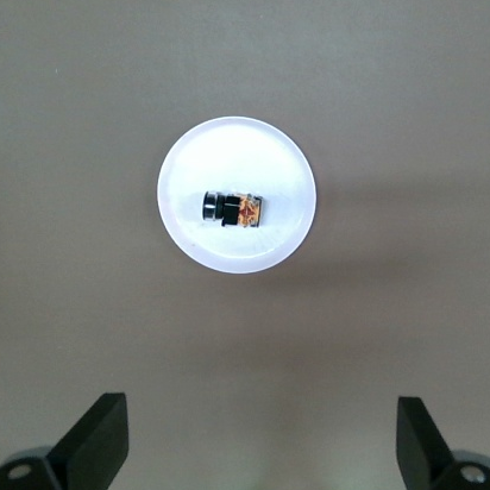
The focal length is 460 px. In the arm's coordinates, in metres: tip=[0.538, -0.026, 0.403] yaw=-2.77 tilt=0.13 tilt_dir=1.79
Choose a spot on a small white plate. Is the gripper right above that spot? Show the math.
Small white plate: at (264, 155)
Going straight down, the gripper lands at: (290, 211)
Offset right in the picture ≈ -0.029 m
Offset up in the picture ≈ 0.066 m
Picture right, in the arm's axes = (cos(yaw), sin(yaw)) = (cos(-2.77), sin(-2.77)) = (-0.932, -0.363)
Picture up, in the arm's axes = (-sin(yaw), cos(yaw)) = (0.363, -0.932)
Move = offset right · picture right + offset up · picture up = -0.029 · (-0.932, -0.363) + 0.066 · (0.363, -0.932) = (0.051, -0.051) m
Goal = tip + move = (0.538, -0.026) + (0.051, -0.051) = (0.589, -0.077) m
Distance to move = √(0.051² + (-0.051)²) = 0.072 m
Lined up (within 0.02 m)? 0.072 ≥ 0.02, so no
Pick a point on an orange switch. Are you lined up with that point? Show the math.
Orange switch: at (232, 208)
Going straight down, the gripper lands at: (290, 211)
Offset right in the picture ≈ -0.066 m
Offset up in the picture ≈ 0.007 m
Picture right, in the arm's axes = (cos(yaw), sin(yaw)) = (cos(-2.77), sin(-2.77)) = (-0.932, -0.363)
Picture up, in the arm's axes = (-sin(yaw), cos(yaw)) = (0.363, -0.932)
Move = offset right · picture right + offset up · picture up = -0.066 · (-0.932, -0.363) + 0.007 · (0.363, -0.932) = (0.064, 0.017) m
Goal = tip + move = (0.538, -0.026) + (0.064, 0.017) = (0.602, -0.009) m
Distance to move = √(0.064² + 0.017²) = 0.066 m
Lined up (within 0.02 m)? 0.066 ≥ 0.02, so no
